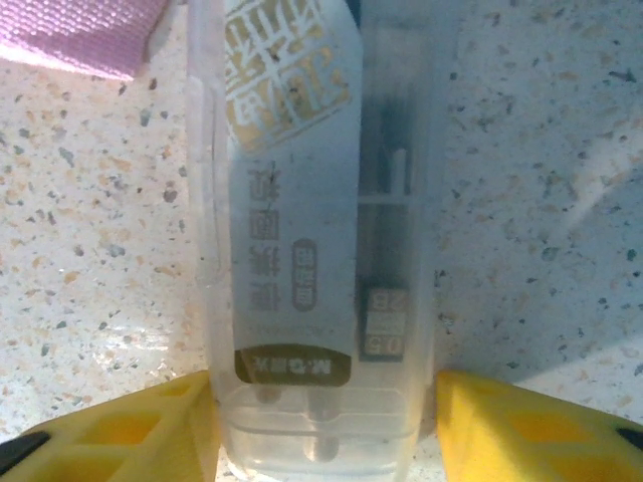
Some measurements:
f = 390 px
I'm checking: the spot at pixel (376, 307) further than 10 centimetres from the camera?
No.

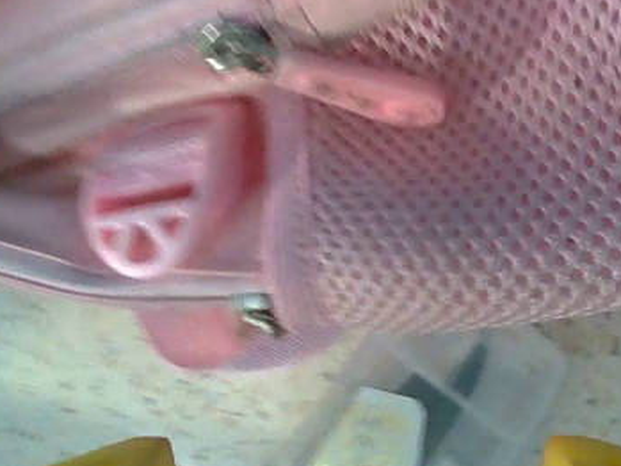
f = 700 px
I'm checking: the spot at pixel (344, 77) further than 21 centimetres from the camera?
No.

